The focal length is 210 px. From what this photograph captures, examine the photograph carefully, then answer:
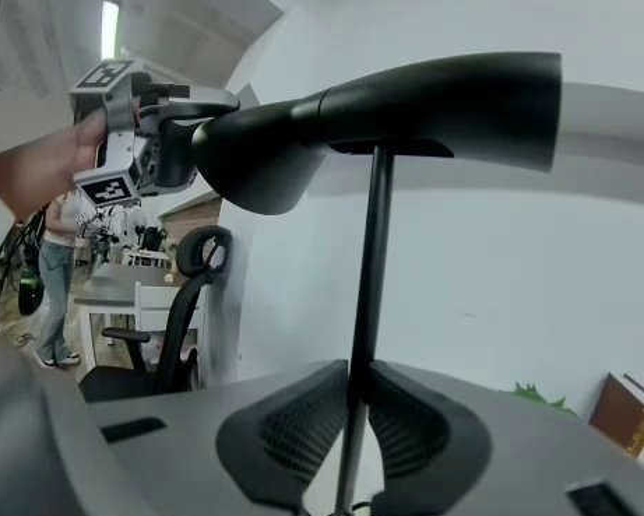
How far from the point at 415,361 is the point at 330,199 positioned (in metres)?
0.54

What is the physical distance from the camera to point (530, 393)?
0.26 meters

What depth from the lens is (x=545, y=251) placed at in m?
0.28

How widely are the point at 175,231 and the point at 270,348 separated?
105.76 inches

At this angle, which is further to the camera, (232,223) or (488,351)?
(232,223)

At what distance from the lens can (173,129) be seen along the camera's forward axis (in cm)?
19.7

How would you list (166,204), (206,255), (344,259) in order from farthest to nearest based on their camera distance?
(166,204), (206,255), (344,259)

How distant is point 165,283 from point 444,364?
1.66 m

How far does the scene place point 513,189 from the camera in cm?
32.8

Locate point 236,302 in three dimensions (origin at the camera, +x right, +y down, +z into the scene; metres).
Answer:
(-0.280, 0.145, 0.676)

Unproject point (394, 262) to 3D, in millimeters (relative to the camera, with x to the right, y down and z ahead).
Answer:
(181, 11, 505)

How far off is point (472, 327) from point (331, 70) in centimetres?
78.3

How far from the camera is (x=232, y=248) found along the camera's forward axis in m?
0.74

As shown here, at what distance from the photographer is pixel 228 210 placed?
2.667 ft

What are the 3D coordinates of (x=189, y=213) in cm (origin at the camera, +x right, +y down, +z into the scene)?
(-150.7, -49.2, 222.2)

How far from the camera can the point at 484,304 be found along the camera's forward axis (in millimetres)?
356

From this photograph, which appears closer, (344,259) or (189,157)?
(189,157)

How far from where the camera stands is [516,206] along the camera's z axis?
32.4cm

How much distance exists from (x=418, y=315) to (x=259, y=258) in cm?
49.5

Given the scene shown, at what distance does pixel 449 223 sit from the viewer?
0.42 m

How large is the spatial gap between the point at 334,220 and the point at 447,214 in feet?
1.11

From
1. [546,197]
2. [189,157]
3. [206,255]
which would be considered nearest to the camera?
[189,157]

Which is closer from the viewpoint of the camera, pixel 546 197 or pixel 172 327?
pixel 546 197
